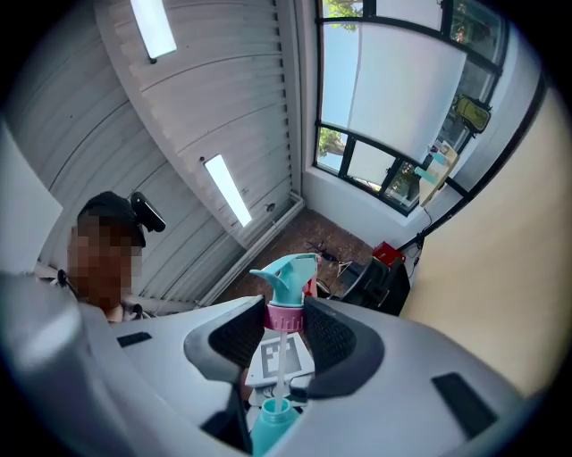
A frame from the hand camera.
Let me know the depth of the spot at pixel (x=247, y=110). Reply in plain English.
Its depth is about 1.32 m.

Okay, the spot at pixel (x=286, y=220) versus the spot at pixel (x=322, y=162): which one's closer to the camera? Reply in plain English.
I'd say the spot at pixel (x=322, y=162).

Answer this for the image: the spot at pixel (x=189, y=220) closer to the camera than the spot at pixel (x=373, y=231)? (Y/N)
Y.

